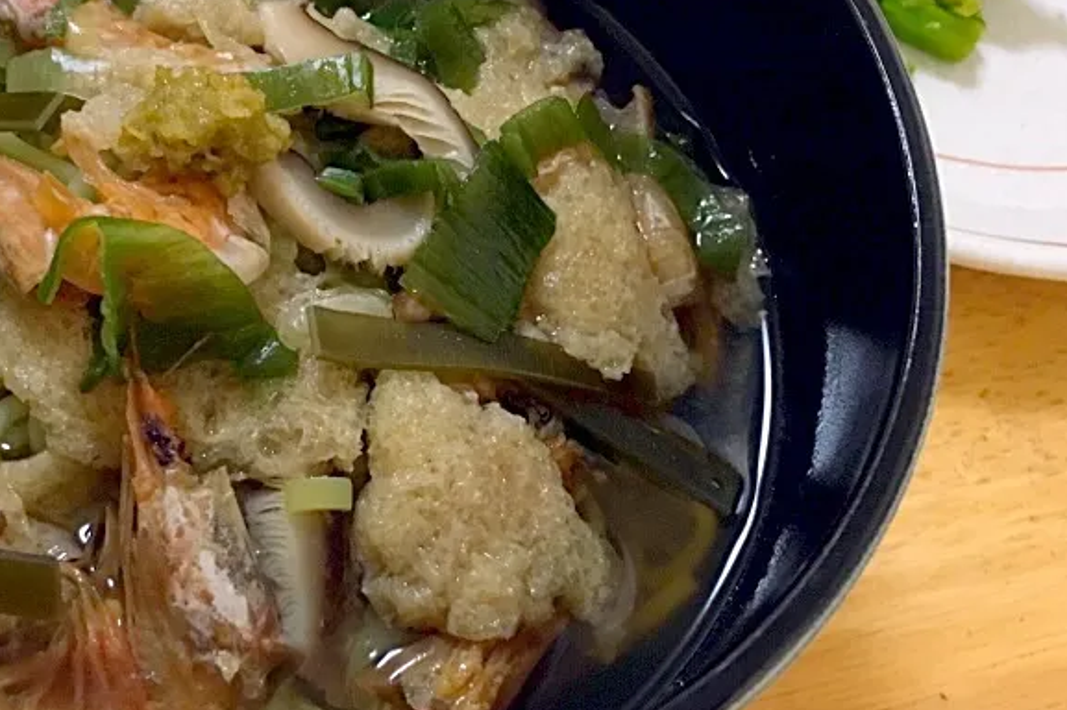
the grilled shrimp located at 113,651 distance from viewpoint = 24.3 centimetres
